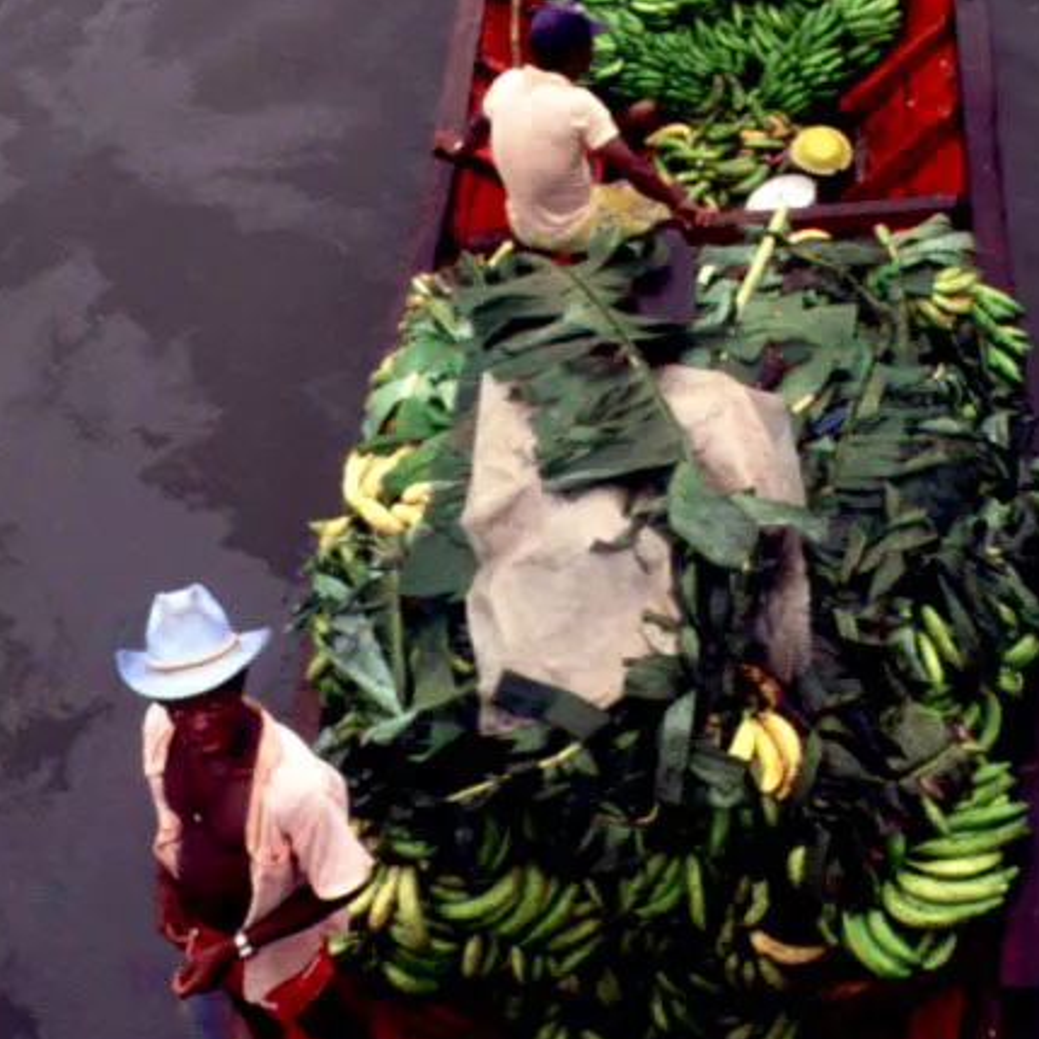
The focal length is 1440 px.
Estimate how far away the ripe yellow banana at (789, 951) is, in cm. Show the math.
Edge pixels: (750, 939), (825, 957)
Actual size: about 25.6 cm
Size in the image = sqrt((825 - 750)^2 + (957 - 939)^2) = 77 px
Distance from the camera = focal length * actual size / size in the image = 1440 * 25.6 / 77 = 478.8 cm
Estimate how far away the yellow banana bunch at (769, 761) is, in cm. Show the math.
Edge pixels: (769, 709), (769, 798)
Actual size: about 28.4 cm
Size in the image = 798 - 709 = 89 px
Distance from the camera = focal length * actual size / size in the image = 1440 * 28.4 / 89 = 459.5 cm
